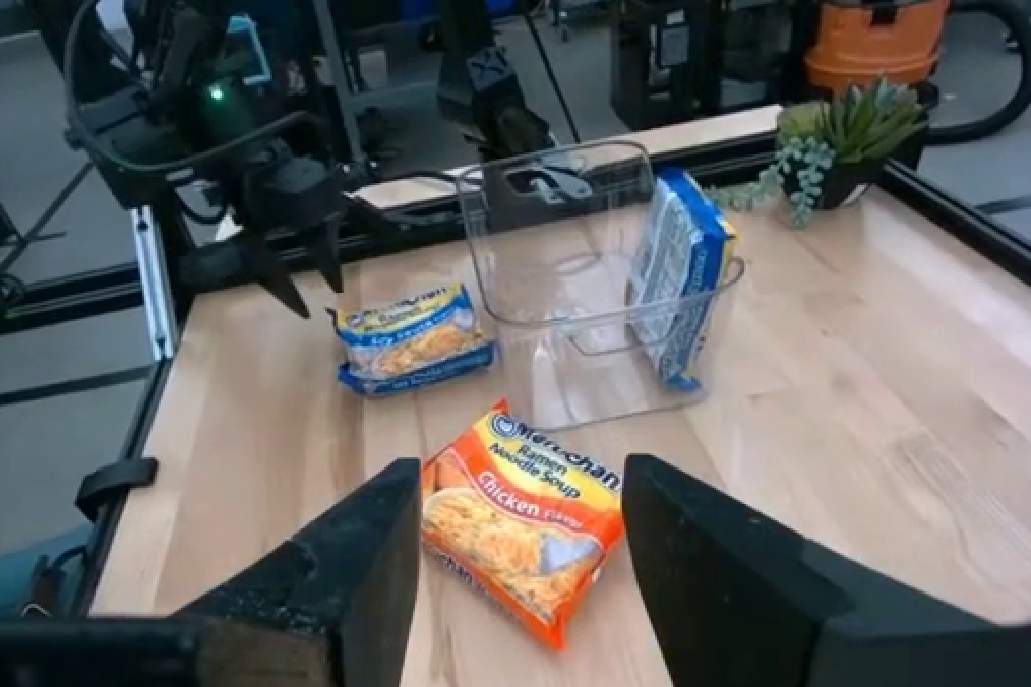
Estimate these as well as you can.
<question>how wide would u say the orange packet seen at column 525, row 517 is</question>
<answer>About 125mm.</answer>
